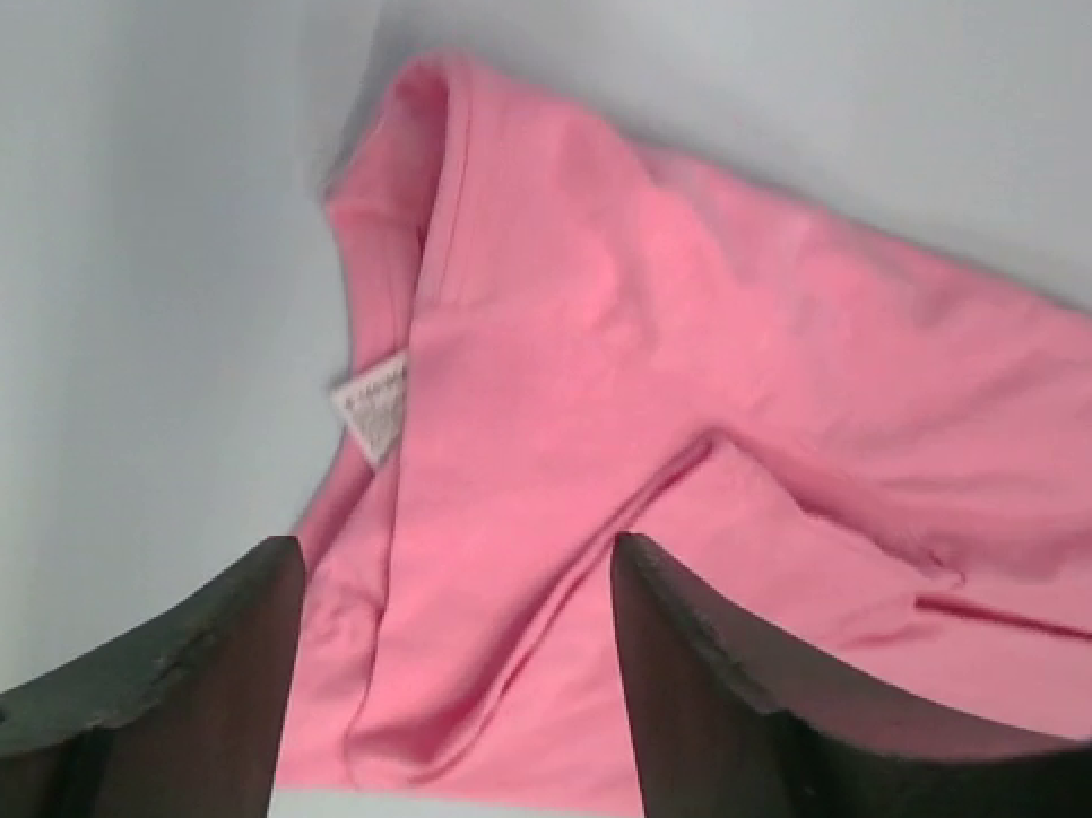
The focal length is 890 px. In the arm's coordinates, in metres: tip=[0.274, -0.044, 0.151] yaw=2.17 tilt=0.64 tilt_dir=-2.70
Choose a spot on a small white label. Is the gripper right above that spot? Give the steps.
Small white label: at (369, 401)
Going straight down, the gripper lands at: (410, 407)
Gap right in the picture ≈ -0.012 m
Gap up in the picture ≈ 0.001 m
Picture right, in the arm's axes = (cos(yaw), sin(yaw)) = (cos(2.17), sin(2.17)) = (-0.564, 0.826)
Picture up, in the arm's axes = (-sin(yaw), cos(yaw)) = (-0.826, -0.564)
Move = gap right * picture right + gap up * picture up = -0.012 * (-0.564, 0.826) + 0.001 * (-0.826, -0.564) = (0.006, -0.010) m
Target = tip + move = (0.274, -0.044) + (0.006, -0.010) = (0.280, -0.054) m
Length of the move = sqrt(0.006^2 + (-0.010)^2) = 0.012 m
Lined up (within 0.02 m)? 0.012 < 0.02, so yes
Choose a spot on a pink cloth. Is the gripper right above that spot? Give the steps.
Pink cloth: at (900, 455)
Going straight down, the gripper lands at: (410, 407)
Gap right in the picture ≈ 0.162 m
Gap up in the picture ≈ -0.020 m
Picture right, in the arm's axes = (cos(yaw), sin(yaw)) = (cos(2.17), sin(2.17)) = (-0.564, 0.826)
Picture up, in the arm's axes = (-sin(yaw), cos(yaw)) = (-0.826, -0.564)
Move = gap right * picture right + gap up * picture up = 0.162 * (-0.564, 0.826) + (-0.020) * (-0.826, -0.564) = (-0.075, 0.145) m
Target = tip + move = (0.274, -0.044) + (-0.075, 0.145) = (0.199, 0.101) m
Length of the move = sqrt((-0.075)^2 + 0.145^2) = 0.163 m
Lined up (within 0.02 m)? 0.163 >= 0.02, so no
